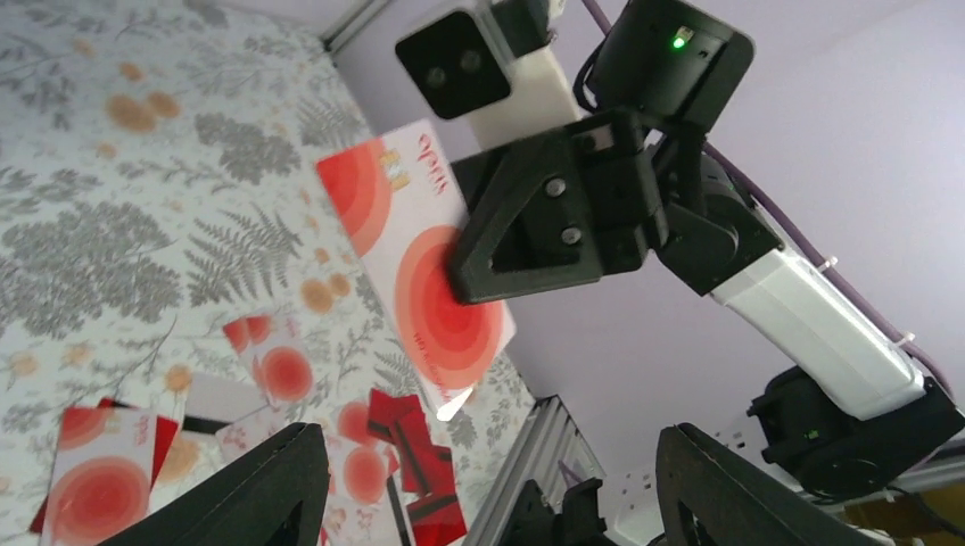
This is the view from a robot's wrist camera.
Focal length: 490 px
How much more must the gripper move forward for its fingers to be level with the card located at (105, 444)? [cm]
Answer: 16.9 centimeters
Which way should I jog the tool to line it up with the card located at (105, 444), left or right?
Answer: left
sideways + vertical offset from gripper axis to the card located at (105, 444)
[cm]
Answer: left 25.5 centimeters and down 16.8 centimeters
